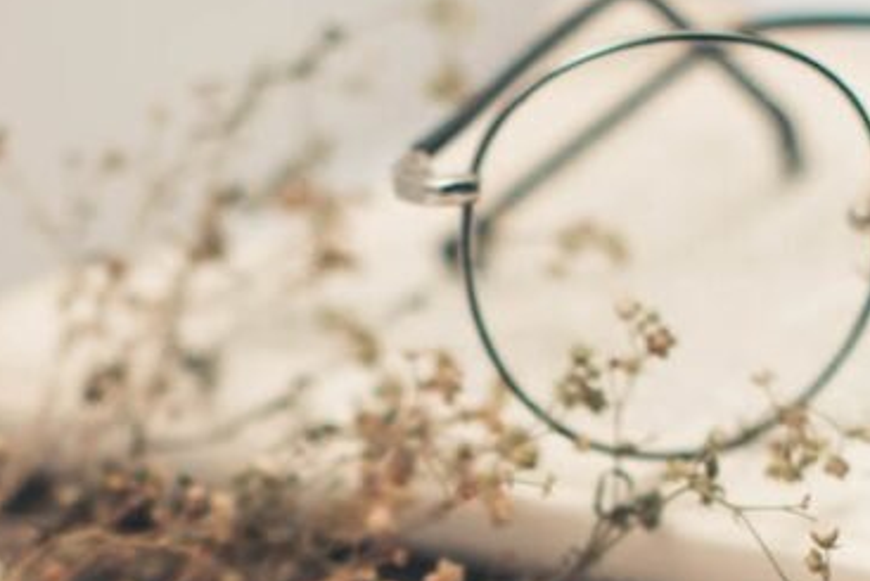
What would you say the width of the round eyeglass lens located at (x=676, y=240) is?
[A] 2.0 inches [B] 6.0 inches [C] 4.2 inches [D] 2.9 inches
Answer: [A]
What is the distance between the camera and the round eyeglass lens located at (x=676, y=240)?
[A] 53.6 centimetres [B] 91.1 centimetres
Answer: [A]
